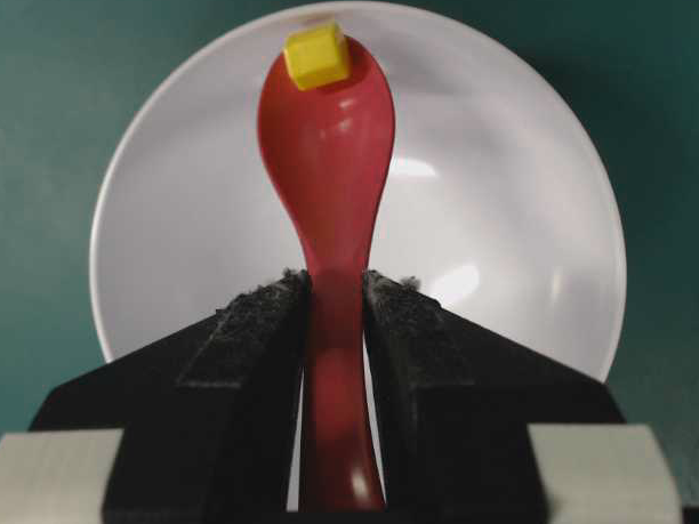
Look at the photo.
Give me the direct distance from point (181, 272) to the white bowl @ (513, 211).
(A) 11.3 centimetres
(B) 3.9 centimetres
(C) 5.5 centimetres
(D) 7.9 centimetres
A
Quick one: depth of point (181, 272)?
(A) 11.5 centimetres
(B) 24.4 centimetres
B
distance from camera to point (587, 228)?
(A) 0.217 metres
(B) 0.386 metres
A
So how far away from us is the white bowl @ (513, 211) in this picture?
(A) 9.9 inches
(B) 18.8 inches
A
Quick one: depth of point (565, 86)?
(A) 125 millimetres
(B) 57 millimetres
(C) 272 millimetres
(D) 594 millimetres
C
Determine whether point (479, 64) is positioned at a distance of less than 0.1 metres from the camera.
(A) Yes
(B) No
B
